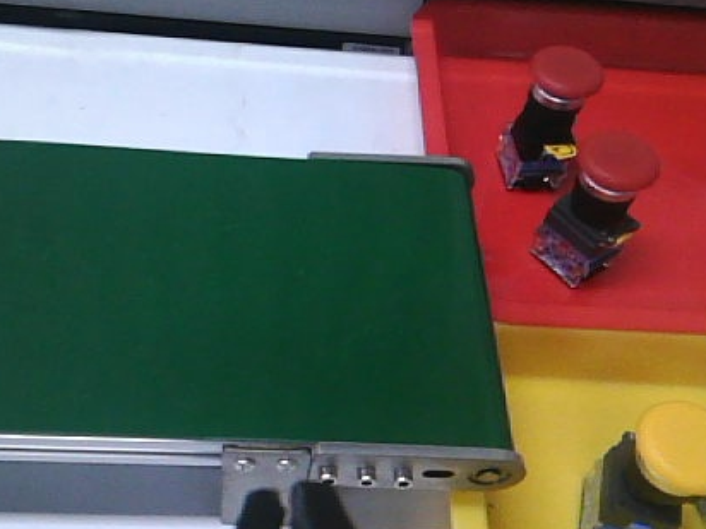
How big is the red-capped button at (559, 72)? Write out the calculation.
Actual span ≈ 3.4 cm
Opposite edges: (533, 72), (602, 72)
Span in the image = 602 - 533 = 69 px
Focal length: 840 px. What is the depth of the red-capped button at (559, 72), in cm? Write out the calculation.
Depth = focal length · actual span / span in the image = 840 · 3.4 / 69 = 41.4 cm
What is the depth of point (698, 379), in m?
0.415
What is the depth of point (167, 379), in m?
0.322
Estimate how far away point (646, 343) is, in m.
0.401
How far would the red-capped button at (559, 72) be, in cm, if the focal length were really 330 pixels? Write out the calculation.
Depth = focal length · actual span / span in the image = 330 · 3.4 / 69 = 16.3 cm
